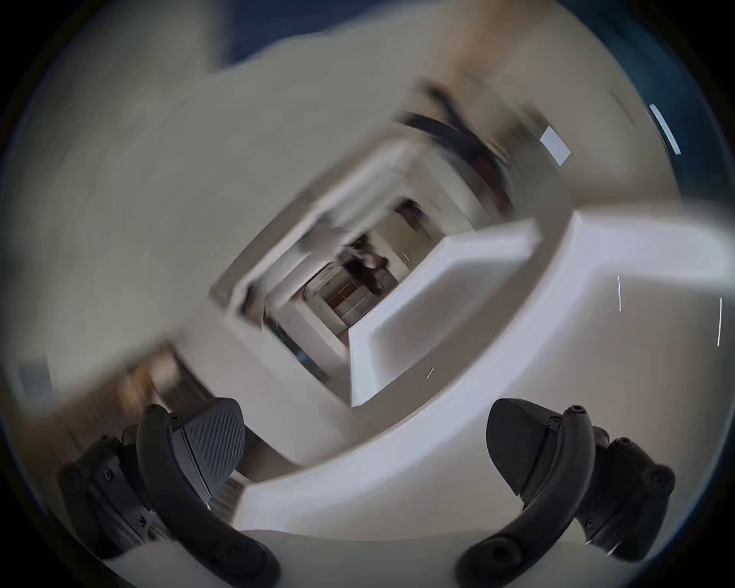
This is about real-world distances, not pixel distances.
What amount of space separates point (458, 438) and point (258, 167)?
2.393 m

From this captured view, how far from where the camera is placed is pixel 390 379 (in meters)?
2.672

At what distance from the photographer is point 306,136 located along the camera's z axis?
569 millimetres

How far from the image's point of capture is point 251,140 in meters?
0.405

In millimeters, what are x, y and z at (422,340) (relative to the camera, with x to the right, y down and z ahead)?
(836, 688, 3190)

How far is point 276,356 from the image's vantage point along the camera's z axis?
1957 millimetres

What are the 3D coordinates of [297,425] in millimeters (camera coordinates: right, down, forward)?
(-764, 1427, 2023)

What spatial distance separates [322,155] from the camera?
2.594ft

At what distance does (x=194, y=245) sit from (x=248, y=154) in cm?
38.7

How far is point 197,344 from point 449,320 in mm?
3267

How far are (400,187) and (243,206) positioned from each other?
221.3cm

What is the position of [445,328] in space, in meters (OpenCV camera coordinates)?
(1.131, 0.490, 3.001)

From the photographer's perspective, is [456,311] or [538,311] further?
[456,311]

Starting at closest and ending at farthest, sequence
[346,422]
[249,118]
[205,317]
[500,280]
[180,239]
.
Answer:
[249,118] < [180,239] < [205,317] < [346,422] < [500,280]

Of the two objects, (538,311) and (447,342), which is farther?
(447,342)

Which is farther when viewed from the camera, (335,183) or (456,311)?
(456,311)

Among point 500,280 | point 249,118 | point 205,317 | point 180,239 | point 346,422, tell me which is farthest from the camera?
point 500,280

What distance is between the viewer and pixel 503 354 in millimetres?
1953

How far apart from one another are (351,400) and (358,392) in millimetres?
186

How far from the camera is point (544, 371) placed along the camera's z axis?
1.545 metres

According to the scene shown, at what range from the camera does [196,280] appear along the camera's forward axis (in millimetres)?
833

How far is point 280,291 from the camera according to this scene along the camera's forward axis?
2.514m

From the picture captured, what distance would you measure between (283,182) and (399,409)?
87.19 inches
